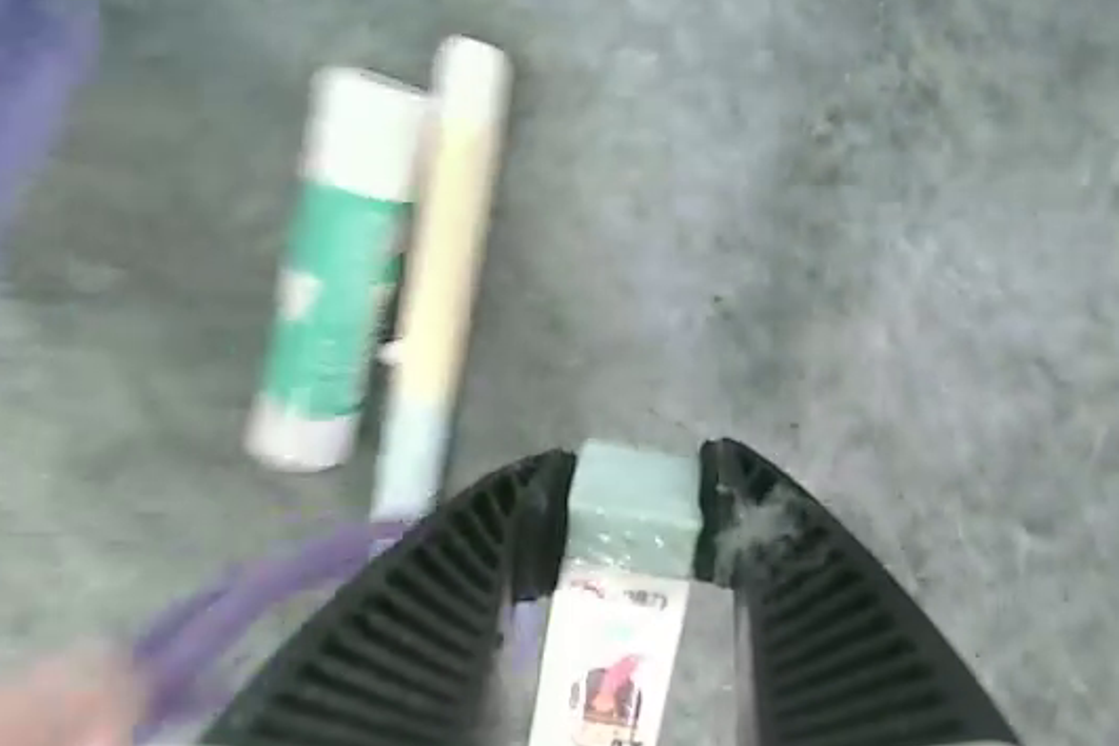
How long is the cream pen, measured along its longest visible side?

At full length, the cream pen measures close to 0.101 meters.

How wide is the cream pen where the fingers would close on it?

The width across the cream pen works out to 0.014 meters.

Looking at this photo, what's the depth of the green glue stick at pixel (331, 289)?

In camera coordinates, the green glue stick at pixel (331, 289) has a depth of 0.184 meters.

Of the cream pen and the teal labelled stick at pixel (620, 624), which lies nearer to the camera?

Out of the cream pen and the teal labelled stick at pixel (620, 624), closest to the camera is the teal labelled stick.

